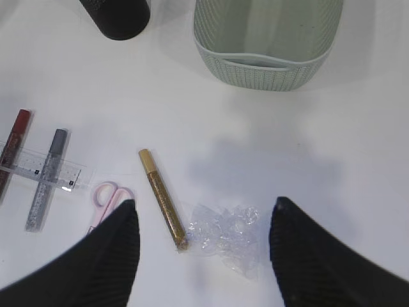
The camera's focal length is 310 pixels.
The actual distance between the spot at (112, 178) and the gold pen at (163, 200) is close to 7.7 cm.
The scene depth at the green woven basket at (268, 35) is 41.9 cm.
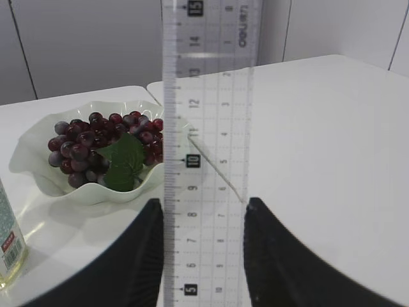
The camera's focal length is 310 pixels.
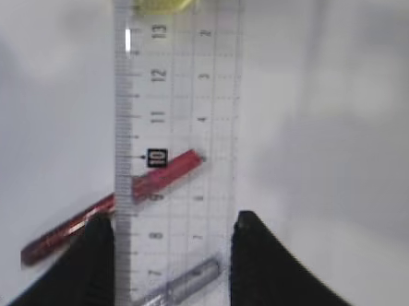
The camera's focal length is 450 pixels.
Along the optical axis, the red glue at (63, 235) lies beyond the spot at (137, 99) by 19.6 cm.
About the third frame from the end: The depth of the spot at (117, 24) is 42.7 cm.
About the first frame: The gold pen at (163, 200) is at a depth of 36.4 cm.
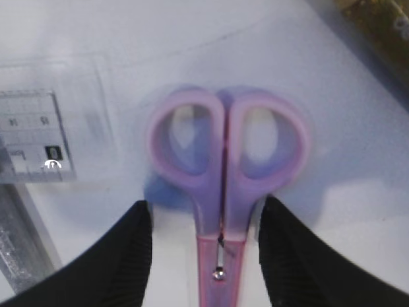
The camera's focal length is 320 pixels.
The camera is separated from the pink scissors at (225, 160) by 10.9 cm.
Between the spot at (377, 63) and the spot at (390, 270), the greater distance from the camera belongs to the spot at (390, 270).
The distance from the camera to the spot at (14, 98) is 9.8 cm.
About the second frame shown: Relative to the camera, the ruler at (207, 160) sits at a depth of 10.7 cm.
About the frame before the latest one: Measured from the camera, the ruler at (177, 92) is 10.5 cm away.
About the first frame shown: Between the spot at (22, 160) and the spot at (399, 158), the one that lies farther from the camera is the spot at (22, 160).
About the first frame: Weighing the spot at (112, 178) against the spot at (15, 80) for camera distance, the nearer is the spot at (112, 178).
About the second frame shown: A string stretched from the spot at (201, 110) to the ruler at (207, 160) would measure 1.7 cm.
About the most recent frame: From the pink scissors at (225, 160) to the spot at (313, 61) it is 4.1 cm.
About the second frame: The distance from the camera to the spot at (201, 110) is 10.4 cm.
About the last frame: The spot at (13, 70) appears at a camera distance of 10.7 cm.
